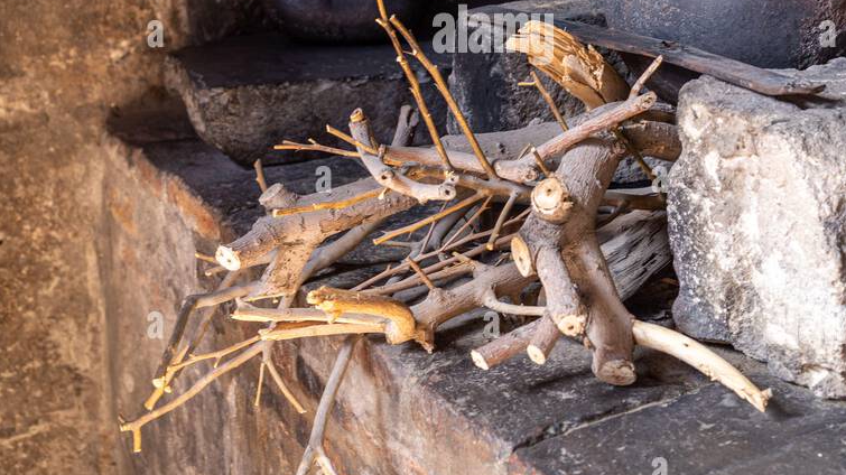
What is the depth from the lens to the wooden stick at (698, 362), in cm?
211.5
